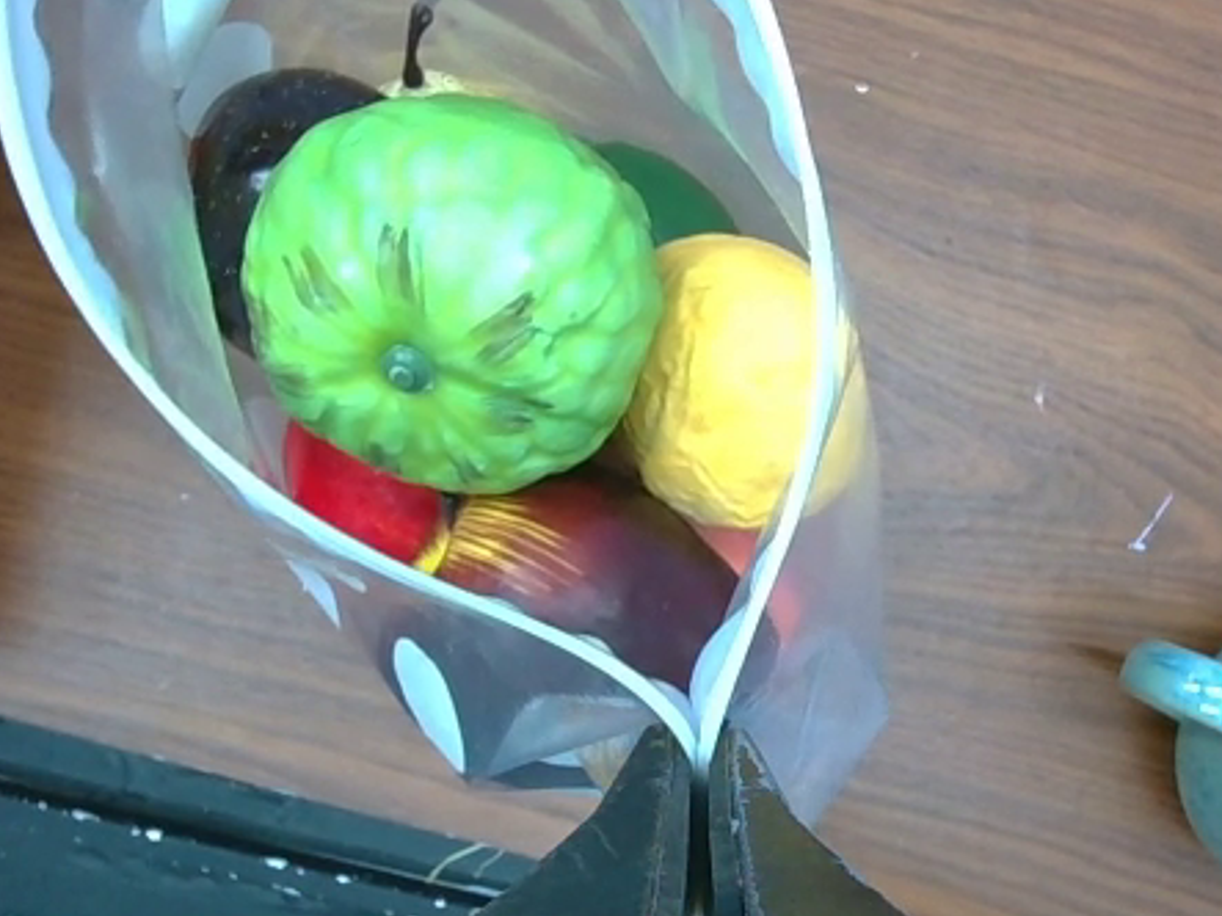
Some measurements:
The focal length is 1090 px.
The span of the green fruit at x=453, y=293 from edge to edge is 2.7 inches.
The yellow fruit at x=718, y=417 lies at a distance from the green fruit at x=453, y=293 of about 2.2 inches.
